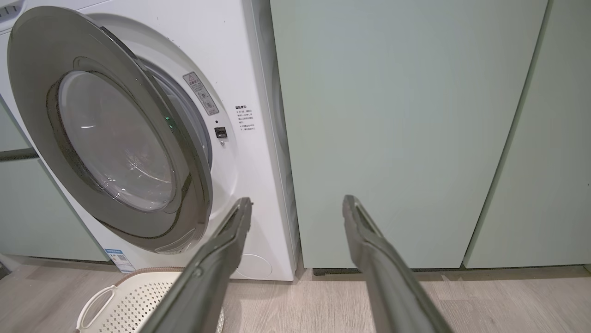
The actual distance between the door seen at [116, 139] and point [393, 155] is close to 0.61 m.
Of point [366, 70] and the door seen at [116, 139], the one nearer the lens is point [366, 70].
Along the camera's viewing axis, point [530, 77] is 0.35 m out.
